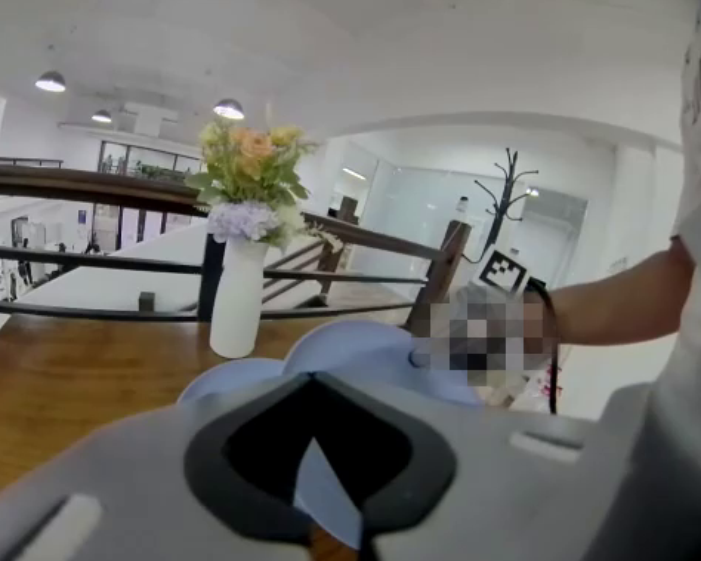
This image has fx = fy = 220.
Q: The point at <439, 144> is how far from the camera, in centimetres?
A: 335.9 centimetres
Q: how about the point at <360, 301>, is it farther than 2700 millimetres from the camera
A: yes
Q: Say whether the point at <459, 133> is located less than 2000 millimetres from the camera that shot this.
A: no
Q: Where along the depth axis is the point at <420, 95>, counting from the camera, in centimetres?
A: 170.2 centimetres
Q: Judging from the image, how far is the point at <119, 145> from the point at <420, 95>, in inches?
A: 270.8 inches
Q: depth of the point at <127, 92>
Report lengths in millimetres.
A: 2374 millimetres
